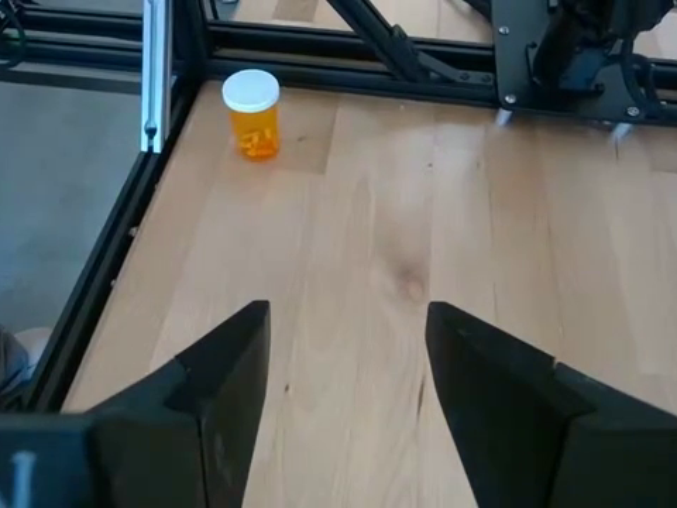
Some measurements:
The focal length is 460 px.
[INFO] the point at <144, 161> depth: 15.4 inches.
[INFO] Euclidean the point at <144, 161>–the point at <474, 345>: 14.8 inches.
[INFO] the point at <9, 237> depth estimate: 43.4 inches.
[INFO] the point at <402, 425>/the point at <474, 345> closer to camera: The point at <474, 345>.
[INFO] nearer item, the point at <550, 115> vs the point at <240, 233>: The point at <240, 233>.
